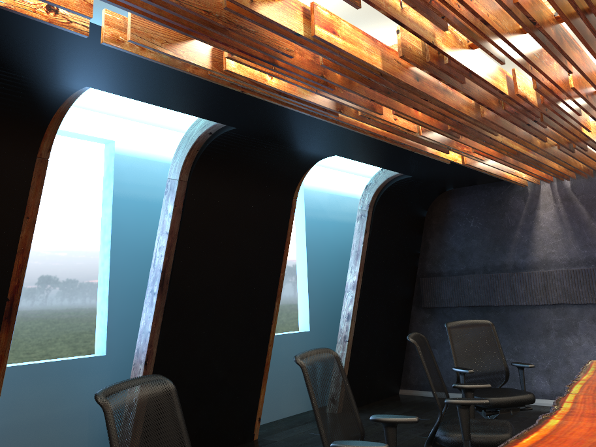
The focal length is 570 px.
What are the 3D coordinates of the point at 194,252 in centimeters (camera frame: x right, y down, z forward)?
(-100, 27, 566)

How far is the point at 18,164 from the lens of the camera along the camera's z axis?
13.9 feet

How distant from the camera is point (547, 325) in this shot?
7964 millimetres

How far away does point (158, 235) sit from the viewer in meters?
5.51

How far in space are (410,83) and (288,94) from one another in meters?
0.84

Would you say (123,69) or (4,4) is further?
(123,69)

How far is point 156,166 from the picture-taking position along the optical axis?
6.68 meters

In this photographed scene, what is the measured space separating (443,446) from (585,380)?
121 cm

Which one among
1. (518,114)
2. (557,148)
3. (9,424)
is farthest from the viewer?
(557,148)

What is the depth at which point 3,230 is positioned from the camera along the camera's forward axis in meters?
4.25

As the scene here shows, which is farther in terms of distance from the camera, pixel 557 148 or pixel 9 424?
pixel 557 148

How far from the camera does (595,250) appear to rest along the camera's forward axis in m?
7.61

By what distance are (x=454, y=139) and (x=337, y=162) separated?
368cm

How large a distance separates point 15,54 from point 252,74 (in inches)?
56.9

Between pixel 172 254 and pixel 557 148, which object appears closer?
pixel 172 254

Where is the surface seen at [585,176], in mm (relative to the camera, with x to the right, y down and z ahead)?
(3815, -623, 7536)

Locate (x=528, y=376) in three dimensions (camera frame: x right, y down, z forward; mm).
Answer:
(3138, 2055, 8095)

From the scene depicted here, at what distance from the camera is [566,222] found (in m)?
7.85

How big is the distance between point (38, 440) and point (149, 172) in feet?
9.23

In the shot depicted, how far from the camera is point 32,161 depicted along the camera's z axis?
169 inches

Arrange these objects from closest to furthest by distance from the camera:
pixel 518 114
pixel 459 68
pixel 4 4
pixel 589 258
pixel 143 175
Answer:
pixel 4 4 → pixel 459 68 → pixel 518 114 → pixel 143 175 → pixel 589 258

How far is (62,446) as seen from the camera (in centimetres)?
560

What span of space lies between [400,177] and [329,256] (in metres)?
1.98
